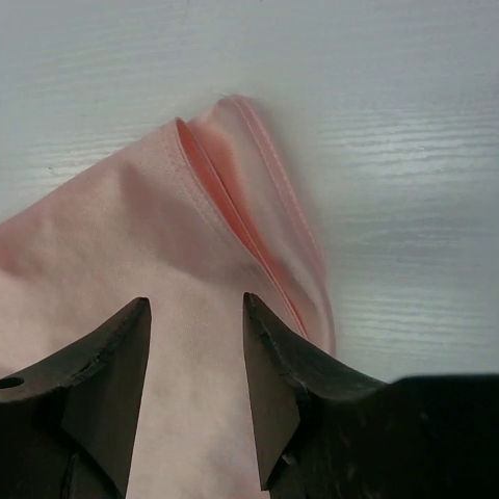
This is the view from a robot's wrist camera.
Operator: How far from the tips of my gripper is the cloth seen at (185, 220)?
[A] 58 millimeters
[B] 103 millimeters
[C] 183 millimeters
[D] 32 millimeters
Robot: [A]
